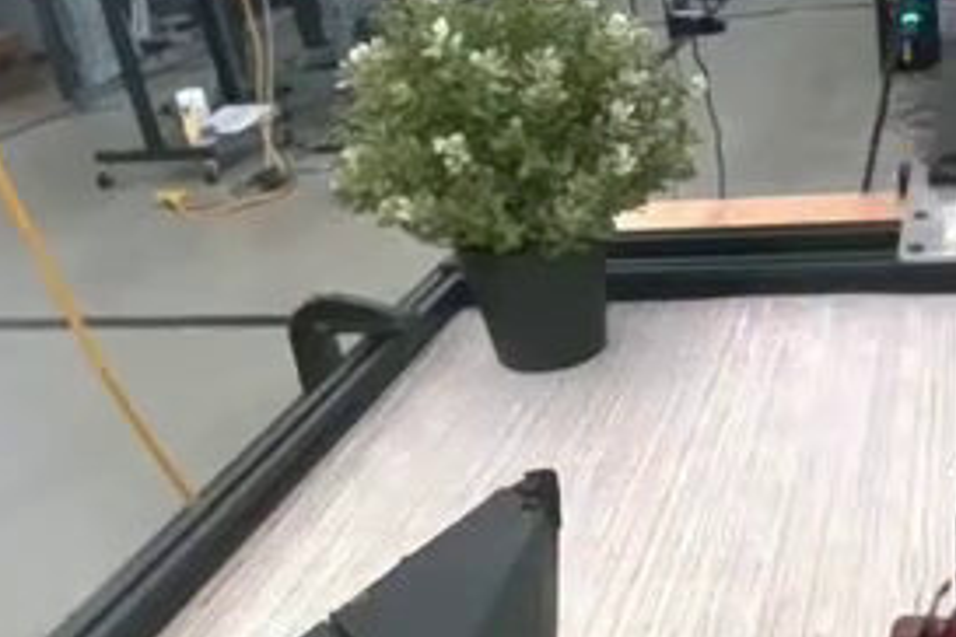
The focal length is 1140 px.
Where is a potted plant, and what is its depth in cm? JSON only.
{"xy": [513, 120], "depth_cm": 53.1}
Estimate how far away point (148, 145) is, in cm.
447.1
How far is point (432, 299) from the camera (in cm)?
70.4
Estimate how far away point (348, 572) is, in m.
0.483
